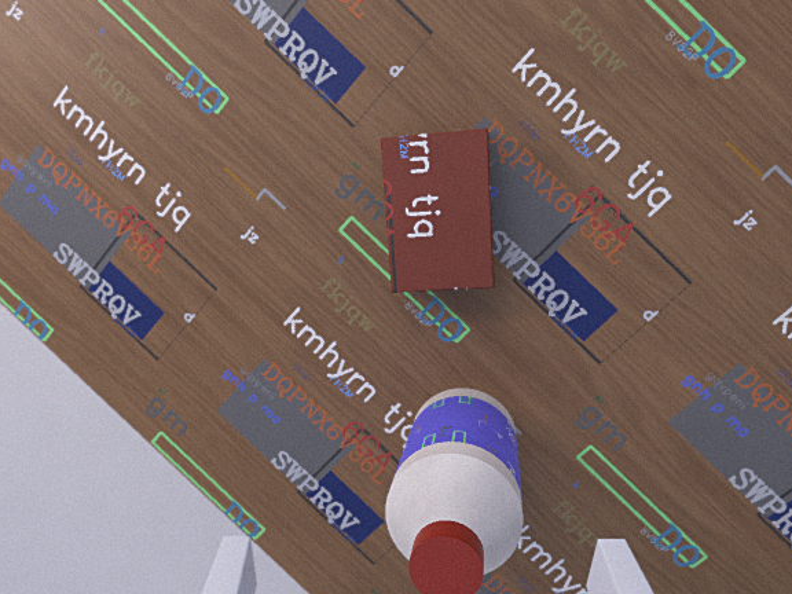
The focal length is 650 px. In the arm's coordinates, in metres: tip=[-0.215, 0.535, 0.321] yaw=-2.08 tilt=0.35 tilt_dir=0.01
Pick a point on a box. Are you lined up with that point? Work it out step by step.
Box: pixel (439, 211)
Spot straight below the gripper: (469, 324)
Offset right in the image ≈ -0.017 m
Offset up in the image ≈ 0.066 m
Image right, in the arm's axes = (cos(yaw), sin(yaw)) = (cos(-2.08), sin(-2.08)) = (-0.487, -0.873)
Image up, in the arm's axes = (-sin(yaw), cos(yaw)) = (0.873, -0.487)
Move = offset right × image right + offset up × image up = -0.017 × (-0.487, -0.873) + 0.066 × (0.873, -0.487) = (0.066, -0.017) m
Goal = tip + move = (-0.215, 0.535) + (0.066, -0.017) = (-0.149, 0.518) m
Distance to move = √(0.066² + (-0.017)²) = 0.068 m
Lined up (within 0.02 m)? 0.068 ≥ 0.02, so no
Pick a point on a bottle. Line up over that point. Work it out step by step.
Bottle: pixel (457, 494)
Spot straight below the gripper: (469, 324)
Offset right in the image ≈ 0.001 m
Offset up in the image ≈ -0.051 m
Image right, in the arm's axes = (cos(yaw), sin(yaw)) = (cos(-2.08), sin(-2.08)) = (-0.487, -0.873)
Image up, in the arm's axes = (-sin(yaw), cos(yaw)) = (0.873, -0.487)
Move = offset right × image right + offset up × image up = 0.001 × (-0.487, -0.873) + (-0.051) × (0.873, -0.487) = (-0.045, 0.024) m
Goal = tip + move = (-0.215, 0.535) + (-0.045, 0.024) = (-0.260, 0.559) m
Distance to move = √((-0.045)² + 0.024²) = 0.051 m
Lined up before moving (within 0.02 m)? 0.051 ≥ 0.02, so no
